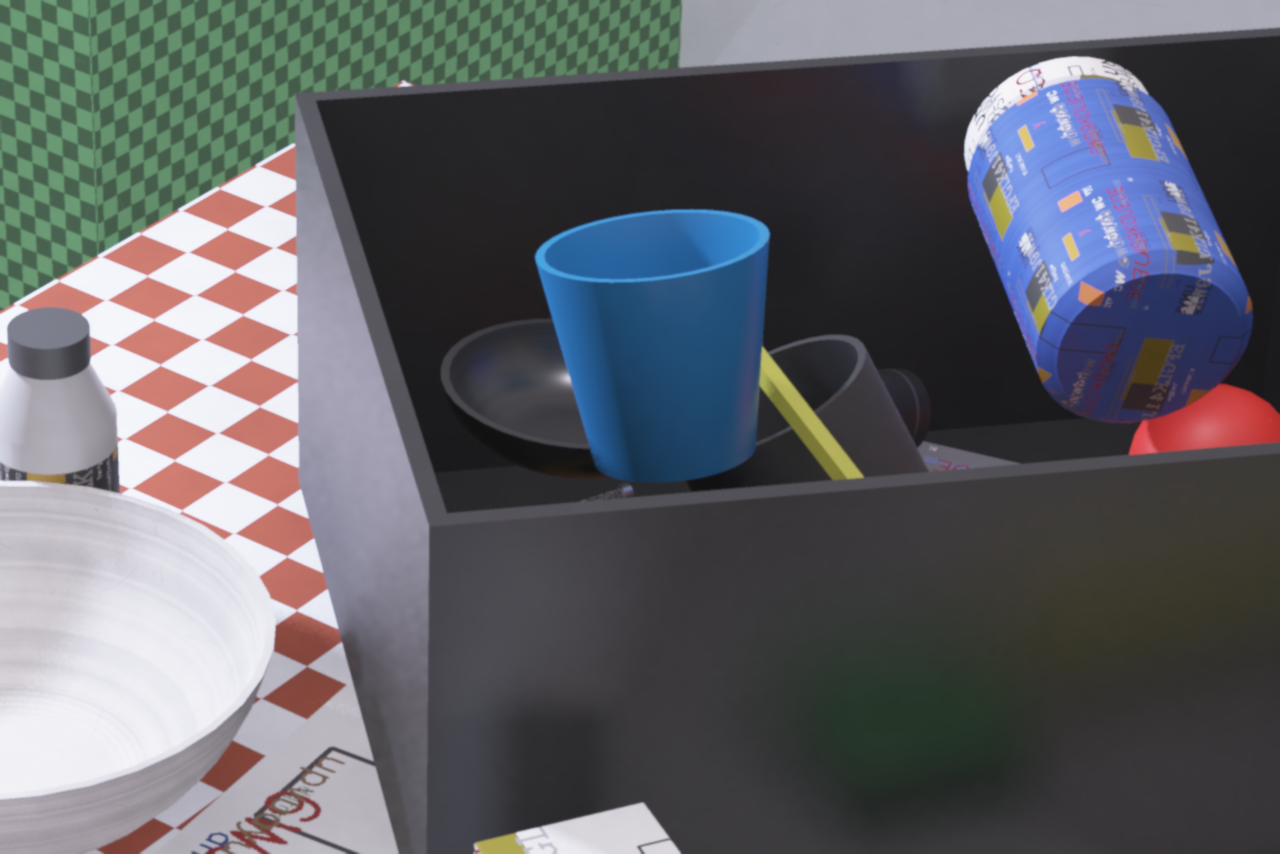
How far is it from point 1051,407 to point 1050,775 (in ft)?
1.01

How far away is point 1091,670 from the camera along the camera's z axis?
1.46 m

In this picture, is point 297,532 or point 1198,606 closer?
point 1198,606

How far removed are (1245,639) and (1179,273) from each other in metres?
0.15

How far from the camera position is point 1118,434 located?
1.76 m

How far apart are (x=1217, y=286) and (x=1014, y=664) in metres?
0.18

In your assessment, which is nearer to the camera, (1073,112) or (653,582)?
(653,582)

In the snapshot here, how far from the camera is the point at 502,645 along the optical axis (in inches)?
55.46

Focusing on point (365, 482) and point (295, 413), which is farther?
point (295, 413)

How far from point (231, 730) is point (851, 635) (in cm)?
21.3

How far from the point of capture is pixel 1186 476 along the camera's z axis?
56.31 inches

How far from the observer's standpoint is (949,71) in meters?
1.67

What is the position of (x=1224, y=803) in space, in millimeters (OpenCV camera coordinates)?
(200, 129, 1506)

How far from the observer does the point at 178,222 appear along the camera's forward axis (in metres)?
1.89

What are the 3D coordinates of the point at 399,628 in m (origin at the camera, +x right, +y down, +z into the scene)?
(-0.080, 0.067, 1.466)

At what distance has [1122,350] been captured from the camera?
1568mm

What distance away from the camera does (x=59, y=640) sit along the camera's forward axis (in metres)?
1.59
